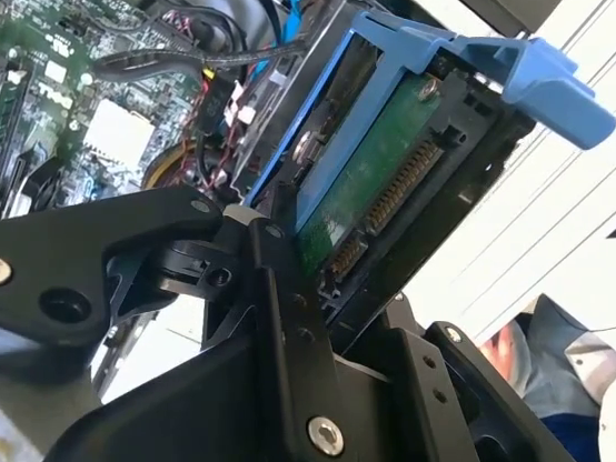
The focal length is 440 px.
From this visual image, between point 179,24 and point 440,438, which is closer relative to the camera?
point 440,438

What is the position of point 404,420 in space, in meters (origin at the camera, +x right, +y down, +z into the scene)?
(0.019, 0.038, 0.087)

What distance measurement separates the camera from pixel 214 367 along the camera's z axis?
7.7 centimetres

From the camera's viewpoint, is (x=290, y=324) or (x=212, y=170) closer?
(x=290, y=324)

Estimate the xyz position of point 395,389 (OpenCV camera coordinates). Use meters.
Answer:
(0.019, 0.034, 0.095)

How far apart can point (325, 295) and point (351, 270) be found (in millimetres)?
11

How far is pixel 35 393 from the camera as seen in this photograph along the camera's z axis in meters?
0.063

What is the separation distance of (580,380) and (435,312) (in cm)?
47.1

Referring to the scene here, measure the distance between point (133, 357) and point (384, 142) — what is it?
0.245 m

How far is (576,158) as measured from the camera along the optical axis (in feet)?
1.290

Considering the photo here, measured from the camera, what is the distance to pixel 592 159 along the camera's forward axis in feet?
1.292

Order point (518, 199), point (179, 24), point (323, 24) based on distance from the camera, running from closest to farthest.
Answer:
point (323, 24), point (179, 24), point (518, 199)

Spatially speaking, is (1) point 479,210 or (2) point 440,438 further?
(1) point 479,210

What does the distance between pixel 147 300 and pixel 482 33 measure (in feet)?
0.569

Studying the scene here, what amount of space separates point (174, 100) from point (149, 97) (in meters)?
0.019

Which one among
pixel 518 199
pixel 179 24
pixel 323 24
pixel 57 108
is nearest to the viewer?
pixel 323 24

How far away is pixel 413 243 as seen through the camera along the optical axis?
0.350 ft

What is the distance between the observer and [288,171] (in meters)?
0.173

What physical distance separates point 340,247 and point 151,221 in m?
0.047

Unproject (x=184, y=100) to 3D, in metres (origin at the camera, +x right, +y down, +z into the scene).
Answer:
(-0.098, -0.103, 0.346)

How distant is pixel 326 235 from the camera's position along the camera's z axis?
0.396 feet

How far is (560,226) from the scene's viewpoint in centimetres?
43.1

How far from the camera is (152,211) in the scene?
0.324ft
